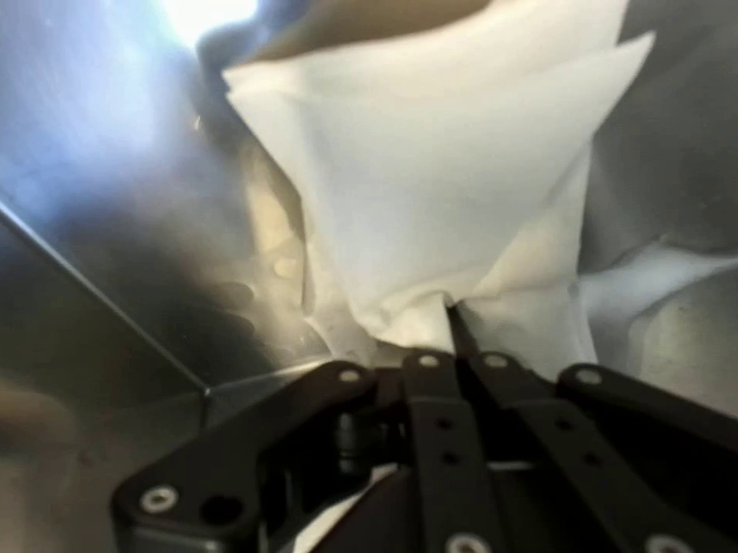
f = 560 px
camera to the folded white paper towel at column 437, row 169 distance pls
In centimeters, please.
12.7 centimeters.

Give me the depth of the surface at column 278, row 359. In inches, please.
7.3 inches.

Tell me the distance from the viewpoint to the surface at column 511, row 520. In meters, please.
0.085 meters.

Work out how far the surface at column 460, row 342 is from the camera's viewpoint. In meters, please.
0.144 meters.

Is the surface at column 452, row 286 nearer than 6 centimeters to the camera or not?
Nope.

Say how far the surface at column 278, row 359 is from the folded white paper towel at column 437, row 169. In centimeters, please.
9.0 centimeters.

